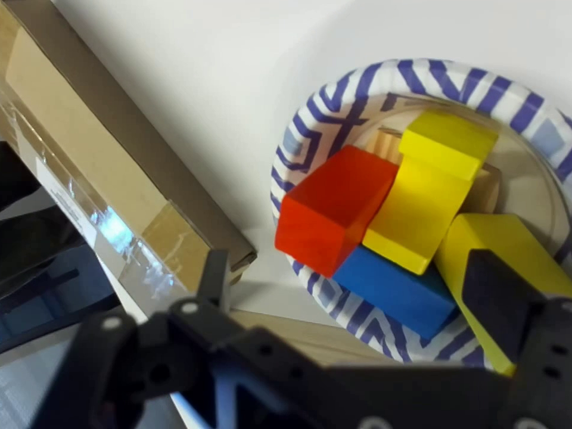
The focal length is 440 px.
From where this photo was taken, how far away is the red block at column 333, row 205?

0.177 m.

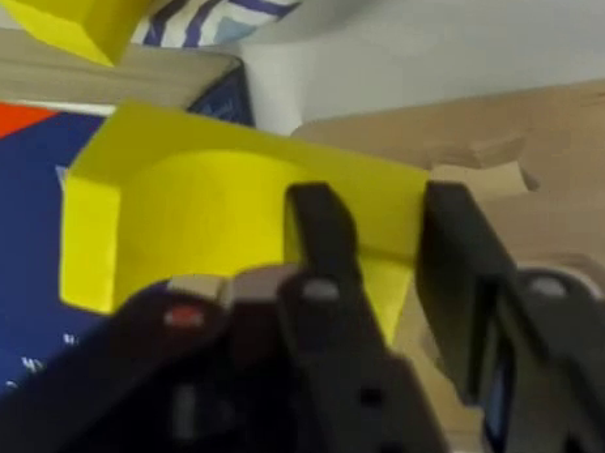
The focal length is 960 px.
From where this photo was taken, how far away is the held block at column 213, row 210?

0.178 m.

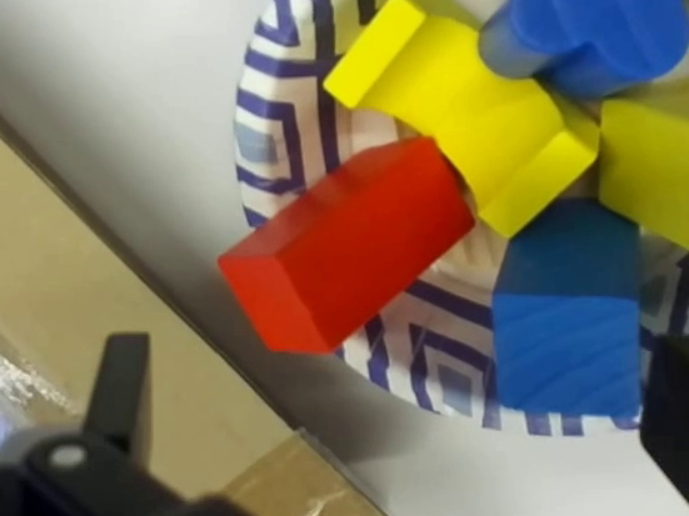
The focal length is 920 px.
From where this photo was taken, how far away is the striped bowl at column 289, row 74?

0.235 m.

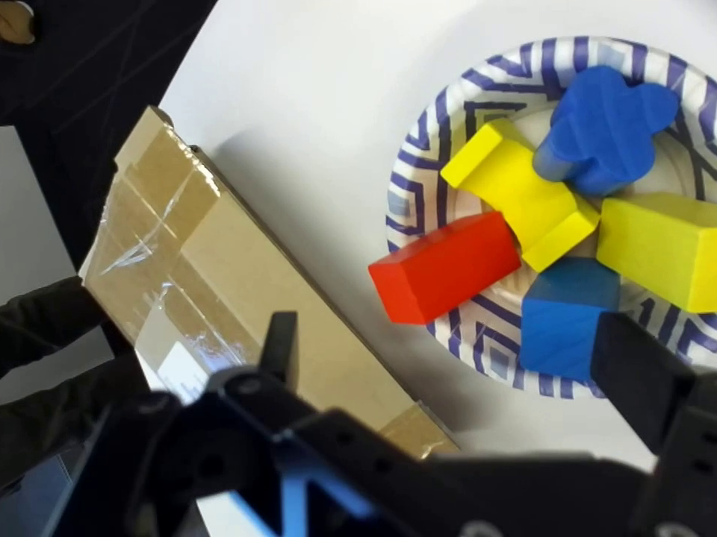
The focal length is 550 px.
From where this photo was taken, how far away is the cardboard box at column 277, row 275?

0.269 m.

